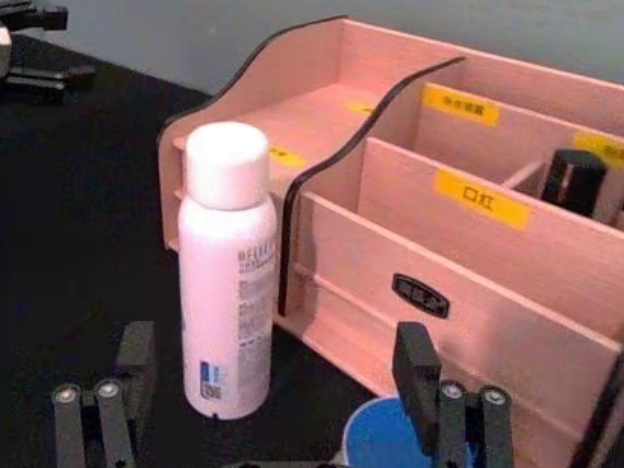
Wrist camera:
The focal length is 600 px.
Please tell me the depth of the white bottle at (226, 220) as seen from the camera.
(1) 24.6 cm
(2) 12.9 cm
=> 1
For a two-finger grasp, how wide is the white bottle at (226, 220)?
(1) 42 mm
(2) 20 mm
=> 1
